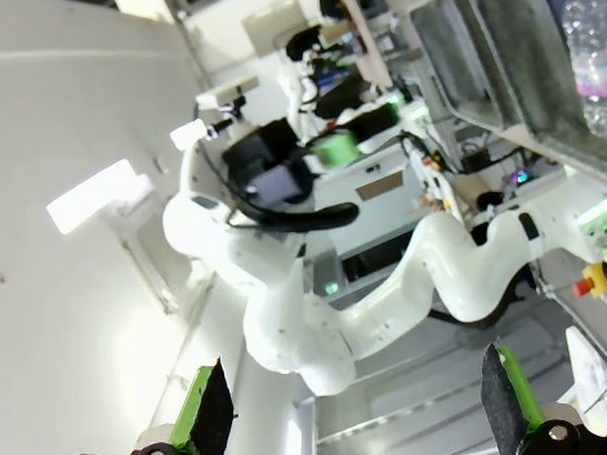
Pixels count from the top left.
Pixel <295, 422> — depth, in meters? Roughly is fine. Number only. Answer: 3.4
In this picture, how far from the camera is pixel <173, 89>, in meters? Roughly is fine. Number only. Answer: 4.5
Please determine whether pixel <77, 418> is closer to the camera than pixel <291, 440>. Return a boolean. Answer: True
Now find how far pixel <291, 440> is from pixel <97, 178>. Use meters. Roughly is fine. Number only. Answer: 2.3
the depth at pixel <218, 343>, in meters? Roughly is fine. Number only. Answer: 3.1
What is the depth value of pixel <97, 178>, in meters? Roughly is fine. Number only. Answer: 2.6
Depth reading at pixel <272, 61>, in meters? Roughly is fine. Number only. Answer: 5.6
